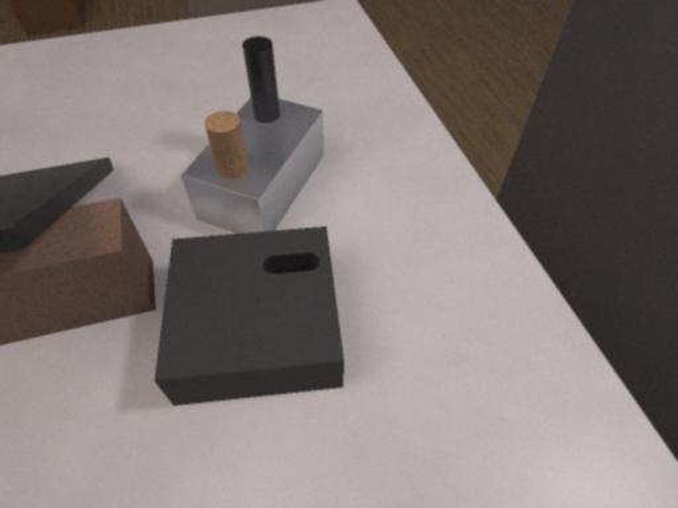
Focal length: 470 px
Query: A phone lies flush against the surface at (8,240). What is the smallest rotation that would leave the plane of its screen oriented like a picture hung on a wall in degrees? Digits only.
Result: 32
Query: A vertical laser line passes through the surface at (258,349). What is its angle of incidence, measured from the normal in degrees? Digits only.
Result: 0
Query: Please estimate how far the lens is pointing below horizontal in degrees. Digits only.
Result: 53
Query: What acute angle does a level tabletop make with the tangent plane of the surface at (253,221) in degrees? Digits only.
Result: 90
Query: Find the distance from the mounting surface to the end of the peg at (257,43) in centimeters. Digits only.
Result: 4
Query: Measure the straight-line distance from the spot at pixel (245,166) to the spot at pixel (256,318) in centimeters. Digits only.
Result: 8
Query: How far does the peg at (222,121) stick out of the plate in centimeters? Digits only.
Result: 3
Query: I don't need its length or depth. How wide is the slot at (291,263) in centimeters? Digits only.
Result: 1
